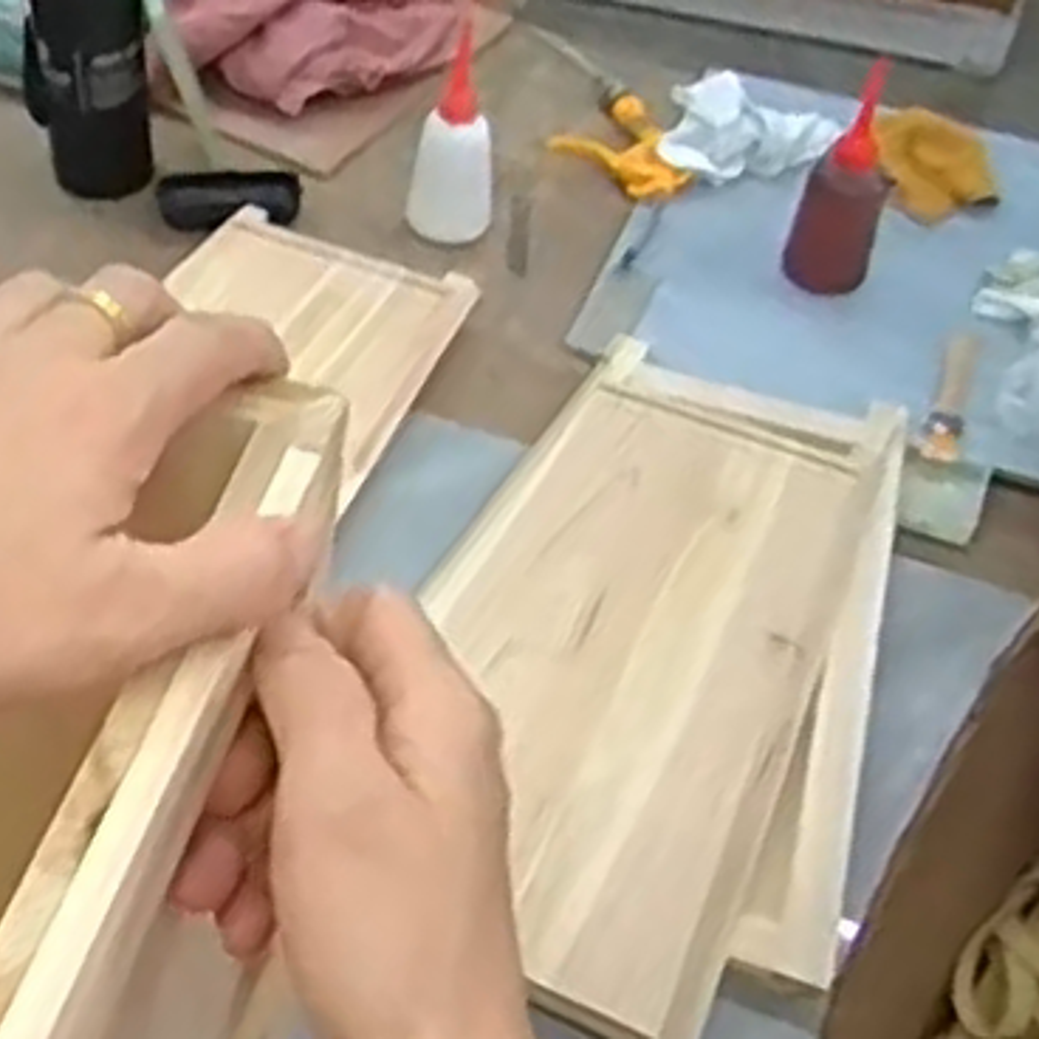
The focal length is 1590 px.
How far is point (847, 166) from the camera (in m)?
1.128
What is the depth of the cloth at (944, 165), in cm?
127.1
